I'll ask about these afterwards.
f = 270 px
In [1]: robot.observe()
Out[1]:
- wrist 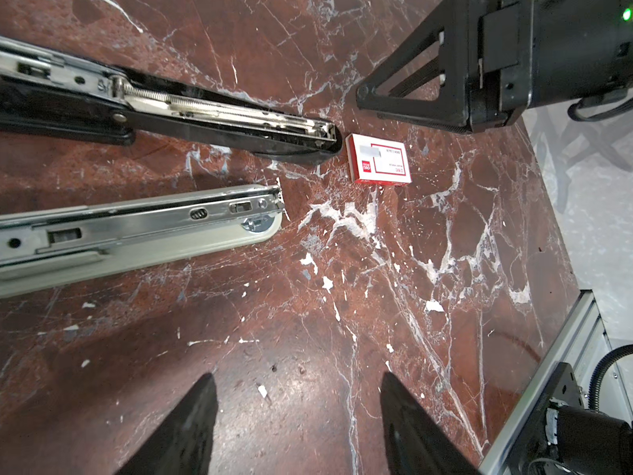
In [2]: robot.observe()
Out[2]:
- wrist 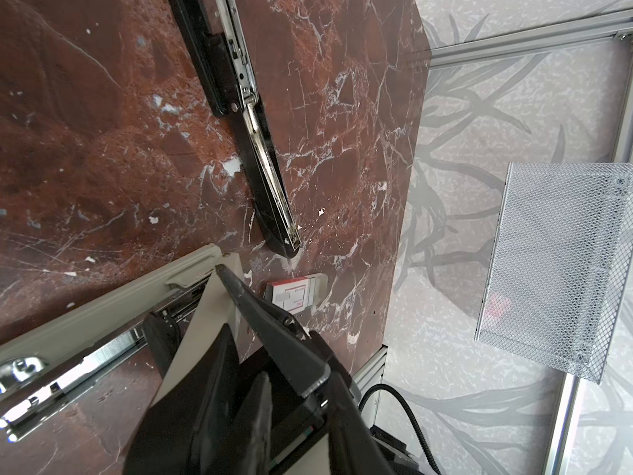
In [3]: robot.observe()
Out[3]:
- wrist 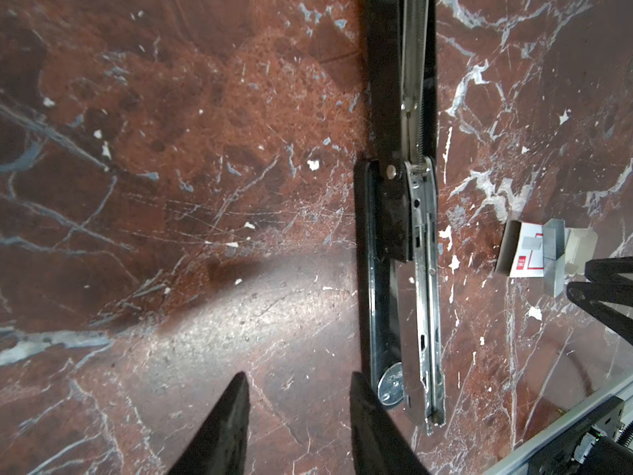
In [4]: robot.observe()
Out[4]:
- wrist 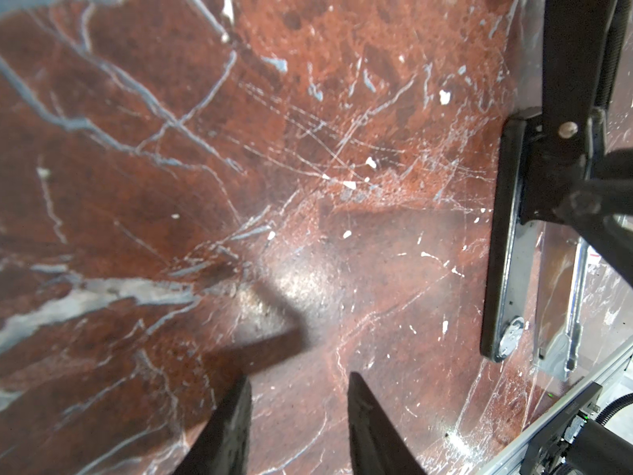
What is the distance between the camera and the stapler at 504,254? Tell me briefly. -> Approximately 15.8 centimetres.
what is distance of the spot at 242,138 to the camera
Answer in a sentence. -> I'd estimate 7.3 centimetres.
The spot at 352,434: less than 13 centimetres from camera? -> yes
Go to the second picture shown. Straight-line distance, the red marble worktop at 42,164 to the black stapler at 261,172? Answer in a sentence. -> That's roughly 13.6 centimetres.
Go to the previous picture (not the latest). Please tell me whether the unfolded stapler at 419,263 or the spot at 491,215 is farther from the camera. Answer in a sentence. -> It's the spot at 491,215.
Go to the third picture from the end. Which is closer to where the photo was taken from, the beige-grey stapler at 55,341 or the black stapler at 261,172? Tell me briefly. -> Should be the beige-grey stapler.
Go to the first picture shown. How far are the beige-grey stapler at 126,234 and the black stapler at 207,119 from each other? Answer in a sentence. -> My estimate is 7.8 centimetres.
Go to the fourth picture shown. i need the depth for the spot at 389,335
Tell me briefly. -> Depth: 13.3 centimetres.
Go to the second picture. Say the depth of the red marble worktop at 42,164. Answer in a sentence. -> The camera is 12.5 centimetres from the red marble worktop at 42,164.
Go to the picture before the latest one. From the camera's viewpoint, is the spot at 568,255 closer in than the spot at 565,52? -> no
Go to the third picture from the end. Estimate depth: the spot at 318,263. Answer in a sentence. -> The spot at 318,263 sits about 37.5 centimetres away.
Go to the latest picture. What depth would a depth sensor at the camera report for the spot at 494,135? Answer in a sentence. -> Its depth is about 13.5 centimetres.
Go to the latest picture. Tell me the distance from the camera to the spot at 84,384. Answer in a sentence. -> The depth is 6.7 centimetres.
